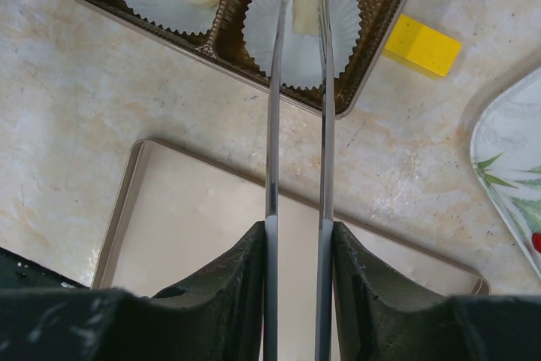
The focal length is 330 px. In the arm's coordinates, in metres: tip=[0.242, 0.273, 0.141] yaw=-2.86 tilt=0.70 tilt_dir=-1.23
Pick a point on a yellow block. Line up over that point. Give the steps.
Yellow block: pixel (421, 48)
Where the gripper would land: (311, 181)
Offset right in the picture ≈ 0.075 m
Offset up in the picture ≈ 0.098 m
Picture right, in the arm's axes = (cos(yaw), sin(yaw)) = (cos(-2.86), sin(-2.86)) = (-0.961, -0.278)
Picture up, in the arm's axes = (-sin(yaw), cos(yaw)) = (0.278, -0.961)
Move = offset right × picture right + offset up × picture up = 0.075 × (-0.961, -0.278) + 0.098 × (0.278, -0.961) = (-0.045, -0.115) m
Target = tip + move = (0.242, 0.273) + (-0.045, -0.115) = (0.197, 0.158) m
Length of the move = √((-0.045)² + (-0.115)²) = 0.123 m
Lined up before the move (within 0.02 m)? 0.123 ≥ 0.02, so no
